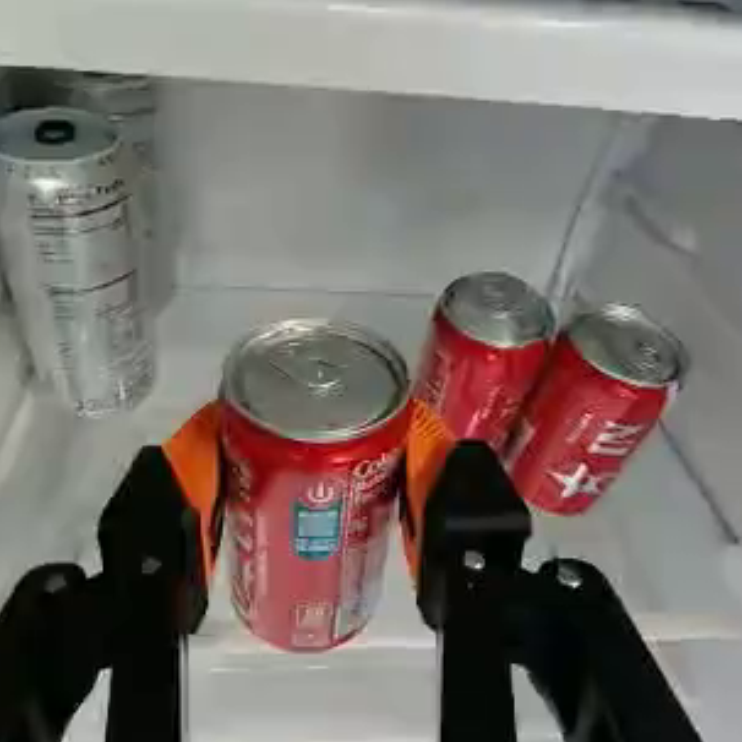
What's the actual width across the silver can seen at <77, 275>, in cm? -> Something like 5.9 centimeters.
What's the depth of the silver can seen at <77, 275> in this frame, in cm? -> That's 26.6 centimeters.
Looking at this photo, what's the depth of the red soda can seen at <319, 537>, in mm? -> Depth: 141 millimeters.
